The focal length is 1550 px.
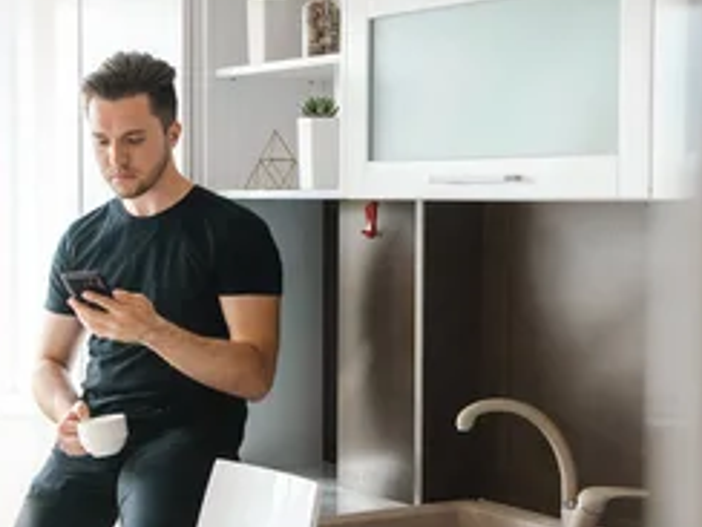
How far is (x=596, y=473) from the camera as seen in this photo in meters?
2.99

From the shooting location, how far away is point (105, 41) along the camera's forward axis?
149 inches

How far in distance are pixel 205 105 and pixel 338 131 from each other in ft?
1.37

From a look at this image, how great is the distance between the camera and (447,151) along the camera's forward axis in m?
2.76

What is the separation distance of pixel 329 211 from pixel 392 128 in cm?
78

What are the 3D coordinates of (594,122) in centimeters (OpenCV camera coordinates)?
(38, -22, 244)

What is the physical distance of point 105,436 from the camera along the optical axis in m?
2.82

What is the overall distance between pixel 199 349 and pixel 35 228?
1.55 meters

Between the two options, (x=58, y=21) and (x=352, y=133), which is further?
(x=58, y=21)

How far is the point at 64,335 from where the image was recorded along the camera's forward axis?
319cm

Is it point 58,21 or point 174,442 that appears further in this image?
point 58,21

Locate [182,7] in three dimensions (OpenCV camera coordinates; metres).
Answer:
(-0.37, -0.56, 3.40)

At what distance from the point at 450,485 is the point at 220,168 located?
0.88 metres

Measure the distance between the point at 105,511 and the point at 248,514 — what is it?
559 mm

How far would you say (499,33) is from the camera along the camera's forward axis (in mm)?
2640

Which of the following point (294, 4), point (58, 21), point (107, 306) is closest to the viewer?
point (107, 306)

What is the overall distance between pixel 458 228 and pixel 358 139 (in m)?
0.32

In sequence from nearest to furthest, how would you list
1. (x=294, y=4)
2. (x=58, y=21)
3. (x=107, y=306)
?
(x=107, y=306) < (x=294, y=4) < (x=58, y=21)

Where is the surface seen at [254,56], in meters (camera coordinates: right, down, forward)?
(-0.21, -0.44, 3.34)

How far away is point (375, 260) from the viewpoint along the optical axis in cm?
322

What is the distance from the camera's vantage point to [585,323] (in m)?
3.00

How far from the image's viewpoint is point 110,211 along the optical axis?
307 cm
